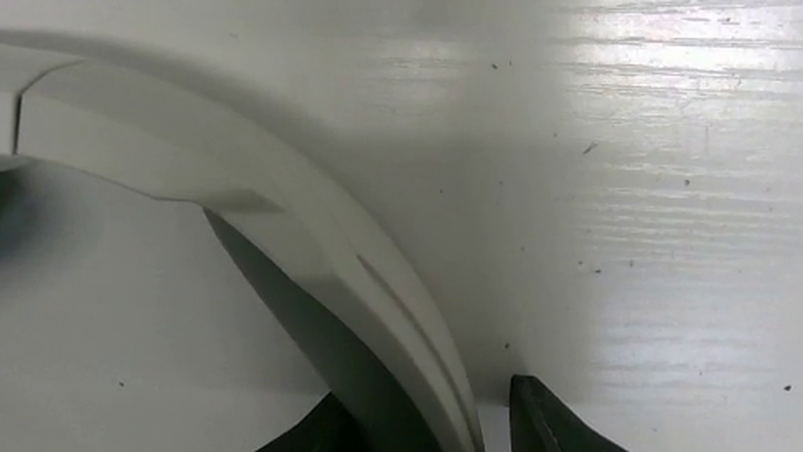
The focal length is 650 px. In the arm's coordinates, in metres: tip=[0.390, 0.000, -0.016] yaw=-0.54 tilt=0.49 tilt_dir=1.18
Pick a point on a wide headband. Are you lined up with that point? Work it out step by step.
Wide headband: at (327, 243)
Going straight down, the gripper lands at: (440, 387)
Gap right in the image ≈ -0.014 m
Gap up in the image ≈ 0.045 m
Image right, in the arm's axes = (cos(yaw), sin(yaw)) = (cos(-0.54), sin(-0.54)) = (0.858, -0.514)
Image up, in the arm's axes = (-sin(yaw), cos(yaw)) = (0.514, 0.858)
Move = gap right × image right + gap up × image up = -0.014 × (0.858, -0.514) + 0.045 × (0.514, 0.858) = (0.011, 0.046) m
Goal = tip + move = (0.390, 0.000) + (0.011, 0.046) = (0.401, 0.046) m
Length of the move = √(0.011² + 0.046²) = 0.047 m
Lined up (within 0.02 m)? 0.047 ≥ 0.02, so no
